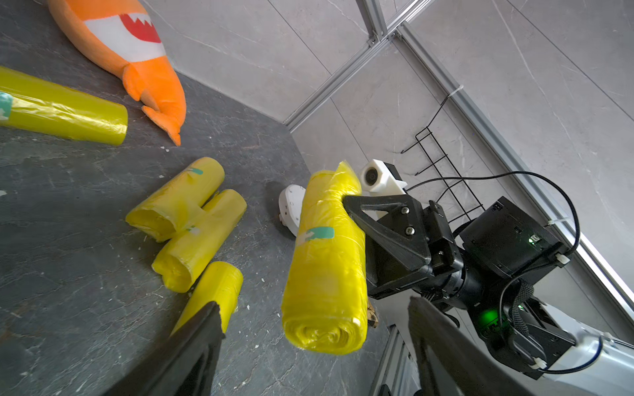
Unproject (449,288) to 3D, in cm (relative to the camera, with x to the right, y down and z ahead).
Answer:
(12.3, 8.5, 20.3)

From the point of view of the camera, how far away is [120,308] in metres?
0.212

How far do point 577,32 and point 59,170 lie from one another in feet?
3.170

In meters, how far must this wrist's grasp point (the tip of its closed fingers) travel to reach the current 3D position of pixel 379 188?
0.145

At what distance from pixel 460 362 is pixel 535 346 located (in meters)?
0.245

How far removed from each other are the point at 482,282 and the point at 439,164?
18.77 inches

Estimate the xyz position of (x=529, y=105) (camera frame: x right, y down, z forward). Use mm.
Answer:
(526, -193, 545)

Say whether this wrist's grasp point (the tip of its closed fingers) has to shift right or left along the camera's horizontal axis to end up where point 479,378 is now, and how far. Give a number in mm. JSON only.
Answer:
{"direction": "right", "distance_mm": 42}

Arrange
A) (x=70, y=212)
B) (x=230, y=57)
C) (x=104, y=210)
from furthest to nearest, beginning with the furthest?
(x=230, y=57) → (x=104, y=210) → (x=70, y=212)

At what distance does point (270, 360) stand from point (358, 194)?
26.0 centimetres

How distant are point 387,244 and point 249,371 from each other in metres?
0.242

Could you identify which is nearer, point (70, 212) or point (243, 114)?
point (70, 212)

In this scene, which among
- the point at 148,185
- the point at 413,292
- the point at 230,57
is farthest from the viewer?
the point at 413,292

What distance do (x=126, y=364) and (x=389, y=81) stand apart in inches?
31.73

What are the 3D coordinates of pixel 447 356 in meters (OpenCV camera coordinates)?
(0.042, 0.050, 0.071)

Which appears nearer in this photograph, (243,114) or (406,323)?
(243,114)

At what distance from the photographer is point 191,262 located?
24.0cm

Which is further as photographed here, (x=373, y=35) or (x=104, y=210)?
(x=373, y=35)

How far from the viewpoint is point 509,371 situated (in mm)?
501

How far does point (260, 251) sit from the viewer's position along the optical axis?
0.393 metres

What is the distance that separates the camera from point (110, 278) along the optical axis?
0.713ft

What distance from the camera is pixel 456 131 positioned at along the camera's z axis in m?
0.620

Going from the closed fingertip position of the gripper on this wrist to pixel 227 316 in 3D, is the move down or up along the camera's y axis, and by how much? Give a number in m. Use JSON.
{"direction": "down", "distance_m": 0.081}

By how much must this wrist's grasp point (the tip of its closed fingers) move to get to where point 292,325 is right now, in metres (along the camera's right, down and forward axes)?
(-0.014, 0.022, 0.031)

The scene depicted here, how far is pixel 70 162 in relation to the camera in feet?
0.787

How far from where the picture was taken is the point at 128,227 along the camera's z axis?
9.96 inches

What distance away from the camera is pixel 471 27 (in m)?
0.607
